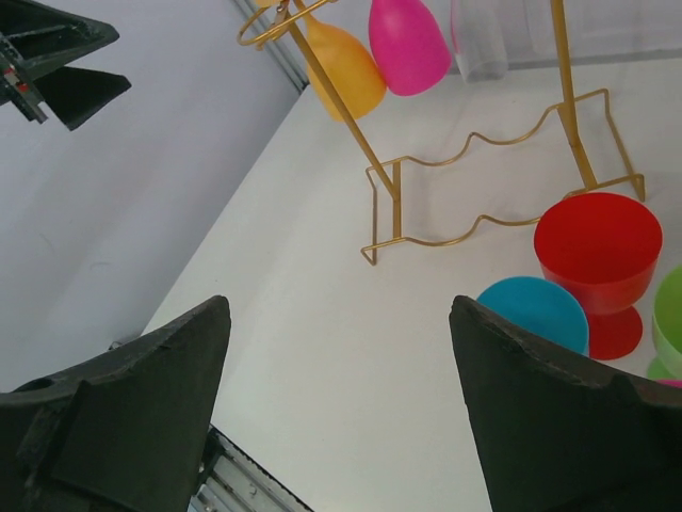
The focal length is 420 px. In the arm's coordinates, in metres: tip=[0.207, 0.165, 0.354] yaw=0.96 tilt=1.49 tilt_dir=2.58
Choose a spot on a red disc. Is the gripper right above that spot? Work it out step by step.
Red disc: at (616, 333)
Going straight down, the gripper lands at: (514, 444)
Gap right in the picture ≈ 0.118 m
Gap up in the picture ≈ 0.093 m
Picture right, in the arm's axes = (cos(yaw), sin(yaw)) = (cos(0.96), sin(0.96)) = (0.574, 0.819)
Picture up, in the arm's axes = (-sin(yaw), cos(yaw)) = (-0.819, 0.574)
Move = gap right × picture right + gap up × picture up = 0.118 × (0.574, 0.819) + 0.093 × (-0.819, 0.574) = (-0.008, 0.150) m
Target = tip + move = (0.207, 0.165) + (-0.008, 0.150) = (0.199, 0.315) m
Length of the move = √((-0.008)² + 0.150²) = 0.150 m
Lined up (within 0.02 m)? 0.150 ≥ 0.02, so no
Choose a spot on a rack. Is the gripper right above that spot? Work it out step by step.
Rack: at (282, 26)
Going straight down, the gripper lands at: (514, 444)
Gap right in the picture ≈ -0.078 m
Gap up in the picture ≈ 0.317 m
Picture right, in the arm's axes = (cos(yaw), sin(yaw)) = (cos(0.96), sin(0.96)) = (0.574, 0.819)
Picture up, in the arm's axes = (-sin(yaw), cos(yaw)) = (-0.819, 0.574)
Move = gap right × picture right + gap up × picture up = -0.078 × (0.574, 0.819) + 0.317 × (-0.819, 0.574) = (-0.304, 0.118) m
Target = tip + move = (0.207, 0.165) + (-0.304, 0.118) = (-0.097, 0.283) m
Length of the move = √((-0.304)² + 0.118²) = 0.326 m
Lined up (within 0.02 m)? 0.326 ≥ 0.02, so no
